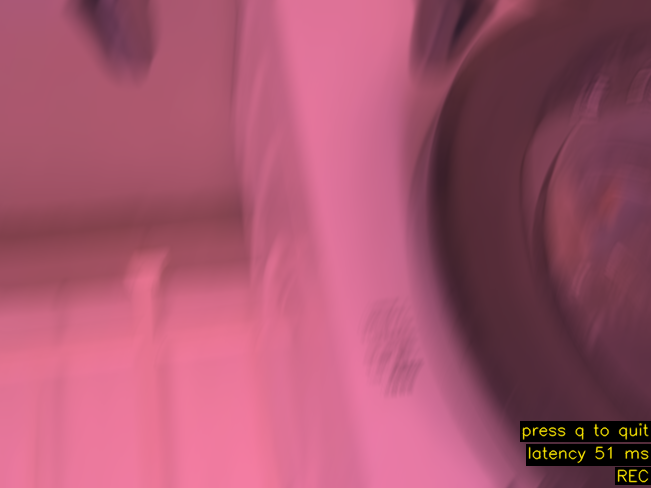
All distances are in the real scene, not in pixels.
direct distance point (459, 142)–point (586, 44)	5.6 inches
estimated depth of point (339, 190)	17.4 inches
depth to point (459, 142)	16.5 inches
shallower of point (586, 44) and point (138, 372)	point (586, 44)
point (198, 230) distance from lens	39.5 inches
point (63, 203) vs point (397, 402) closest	point (397, 402)
